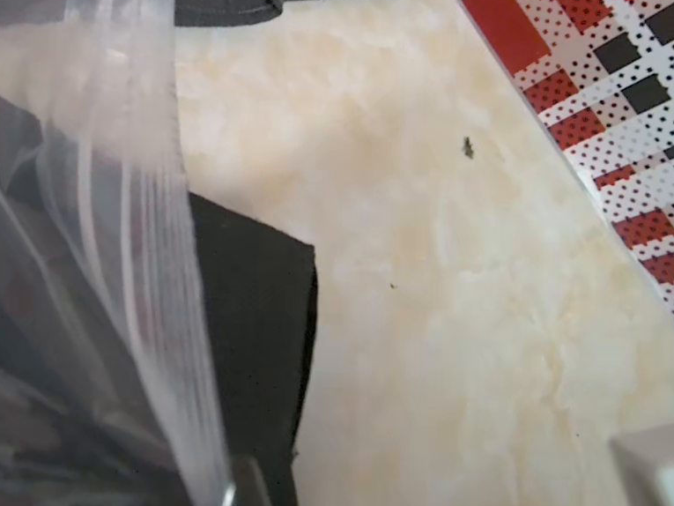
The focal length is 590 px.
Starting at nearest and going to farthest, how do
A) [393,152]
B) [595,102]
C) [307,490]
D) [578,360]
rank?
[307,490], [393,152], [578,360], [595,102]

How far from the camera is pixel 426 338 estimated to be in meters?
0.281

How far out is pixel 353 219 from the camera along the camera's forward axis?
27.3 centimetres

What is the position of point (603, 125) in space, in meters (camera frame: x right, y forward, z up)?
(0.177, 0.449, 0.086)

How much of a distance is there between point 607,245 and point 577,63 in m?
0.128

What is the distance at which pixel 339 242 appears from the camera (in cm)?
26.3

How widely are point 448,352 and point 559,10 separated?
26.0 cm

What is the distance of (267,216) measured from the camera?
24.2cm

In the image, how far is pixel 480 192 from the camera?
33.2 cm

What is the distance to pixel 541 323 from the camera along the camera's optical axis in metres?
0.331

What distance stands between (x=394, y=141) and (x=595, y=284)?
14.3 cm

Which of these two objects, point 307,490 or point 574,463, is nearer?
point 307,490

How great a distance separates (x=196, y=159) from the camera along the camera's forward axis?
0.228 m

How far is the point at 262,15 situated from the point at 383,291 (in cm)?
12.7

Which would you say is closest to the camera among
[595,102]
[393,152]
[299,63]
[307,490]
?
[307,490]

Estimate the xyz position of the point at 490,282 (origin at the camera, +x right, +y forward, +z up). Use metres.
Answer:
(0.071, 0.317, -0.011)

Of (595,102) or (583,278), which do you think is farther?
(595,102)

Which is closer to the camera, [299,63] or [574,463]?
[299,63]

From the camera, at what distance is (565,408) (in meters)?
0.324

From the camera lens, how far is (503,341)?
31.1 cm

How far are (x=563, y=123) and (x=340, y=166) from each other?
0.249 meters

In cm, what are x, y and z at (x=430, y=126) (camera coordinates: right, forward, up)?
(4.6, 32.3, 6.3)

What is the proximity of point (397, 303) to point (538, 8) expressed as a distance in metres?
0.263
